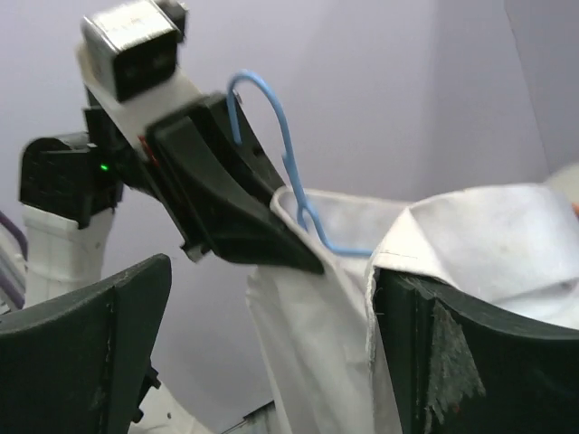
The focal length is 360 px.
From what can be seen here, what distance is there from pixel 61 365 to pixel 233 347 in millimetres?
694

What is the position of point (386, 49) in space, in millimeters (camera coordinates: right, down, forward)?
(181, -320, 661)

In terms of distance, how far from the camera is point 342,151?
687 mm

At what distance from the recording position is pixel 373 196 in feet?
2.353

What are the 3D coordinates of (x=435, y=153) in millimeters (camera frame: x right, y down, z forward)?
(295, -136, 719)

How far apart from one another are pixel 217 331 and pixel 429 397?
0.676m

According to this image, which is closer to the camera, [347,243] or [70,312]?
[70,312]

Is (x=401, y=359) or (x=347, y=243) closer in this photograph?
(x=401, y=359)

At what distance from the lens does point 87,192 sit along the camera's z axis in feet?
0.927

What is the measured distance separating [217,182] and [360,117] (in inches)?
20.94

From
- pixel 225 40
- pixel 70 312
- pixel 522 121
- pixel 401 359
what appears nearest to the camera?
pixel 70 312

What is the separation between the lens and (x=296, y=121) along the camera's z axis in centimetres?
66.0

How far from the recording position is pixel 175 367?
2.348 ft

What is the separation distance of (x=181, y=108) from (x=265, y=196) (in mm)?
74

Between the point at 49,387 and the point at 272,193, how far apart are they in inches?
6.08

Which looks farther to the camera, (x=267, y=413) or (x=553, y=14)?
(x=267, y=413)

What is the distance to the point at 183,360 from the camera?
2.350ft

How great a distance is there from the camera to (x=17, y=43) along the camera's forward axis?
0.549 meters

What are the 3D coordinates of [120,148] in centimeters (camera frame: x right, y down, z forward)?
(-13.4, -5.7, 28.0)

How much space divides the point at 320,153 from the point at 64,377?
2.071 feet

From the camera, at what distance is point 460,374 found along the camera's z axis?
77 millimetres

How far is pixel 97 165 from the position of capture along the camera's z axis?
0.280 metres

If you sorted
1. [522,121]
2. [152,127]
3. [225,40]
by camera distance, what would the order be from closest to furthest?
[152,127] → [225,40] → [522,121]
